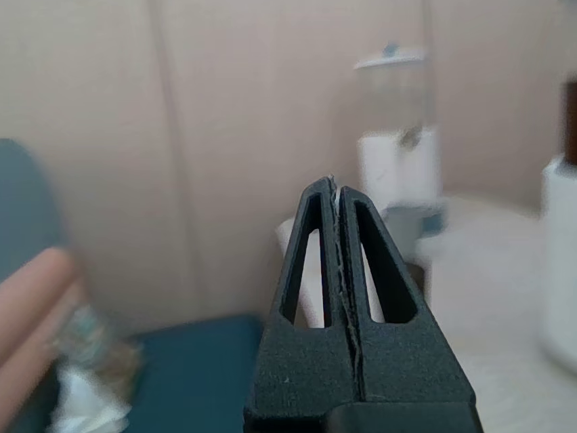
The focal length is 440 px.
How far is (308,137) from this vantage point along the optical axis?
1.389m

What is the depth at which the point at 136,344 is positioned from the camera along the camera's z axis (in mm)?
1348

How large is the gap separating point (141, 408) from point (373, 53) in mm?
1166

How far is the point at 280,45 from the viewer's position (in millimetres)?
1298

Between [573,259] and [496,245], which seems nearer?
[573,259]

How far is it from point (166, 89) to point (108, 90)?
0.157 m

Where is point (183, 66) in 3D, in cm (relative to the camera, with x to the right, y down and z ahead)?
(-30.0, -42.7, 126.0)

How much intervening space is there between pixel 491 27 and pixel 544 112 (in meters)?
0.353

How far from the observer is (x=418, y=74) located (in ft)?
3.852

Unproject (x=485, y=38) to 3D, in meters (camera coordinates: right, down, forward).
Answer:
(0.617, -0.558, 1.381)

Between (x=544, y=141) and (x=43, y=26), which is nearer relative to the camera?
(x=43, y=26)

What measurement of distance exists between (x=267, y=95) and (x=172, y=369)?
824 mm

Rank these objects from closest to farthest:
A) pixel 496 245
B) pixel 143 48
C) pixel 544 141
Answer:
pixel 496 245
pixel 143 48
pixel 544 141

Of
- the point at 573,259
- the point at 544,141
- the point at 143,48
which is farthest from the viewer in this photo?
the point at 544,141

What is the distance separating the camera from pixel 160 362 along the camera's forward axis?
1.260 metres

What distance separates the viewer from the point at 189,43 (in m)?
1.247

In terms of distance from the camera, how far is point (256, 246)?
1.457 metres

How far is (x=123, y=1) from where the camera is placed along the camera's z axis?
46.72 inches

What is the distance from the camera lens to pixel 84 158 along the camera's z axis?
4.163ft

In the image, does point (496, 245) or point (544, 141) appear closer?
point (496, 245)

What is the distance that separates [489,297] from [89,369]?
855 millimetres

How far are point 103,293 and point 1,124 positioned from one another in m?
0.565

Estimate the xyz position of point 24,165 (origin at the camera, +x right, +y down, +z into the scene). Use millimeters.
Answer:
(-663, -130, 1118)
